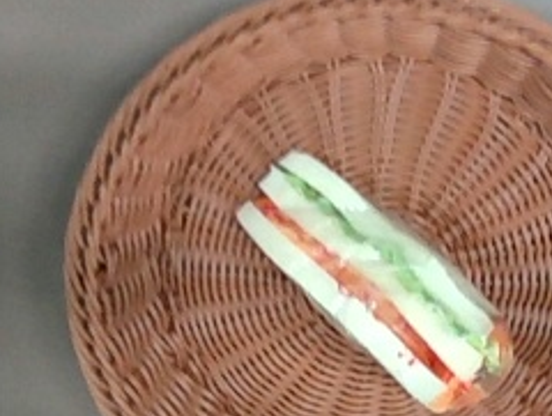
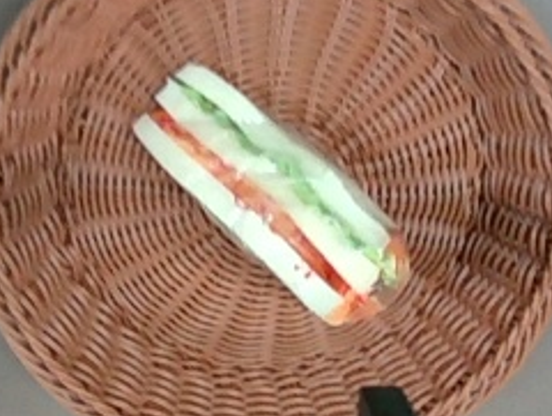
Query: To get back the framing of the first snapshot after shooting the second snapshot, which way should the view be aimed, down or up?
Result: up
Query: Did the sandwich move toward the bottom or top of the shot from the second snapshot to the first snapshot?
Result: bottom
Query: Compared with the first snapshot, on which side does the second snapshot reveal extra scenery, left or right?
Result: right
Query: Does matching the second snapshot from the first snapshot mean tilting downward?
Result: yes
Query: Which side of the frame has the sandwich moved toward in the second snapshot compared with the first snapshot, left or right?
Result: left
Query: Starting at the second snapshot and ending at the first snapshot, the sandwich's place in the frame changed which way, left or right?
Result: right
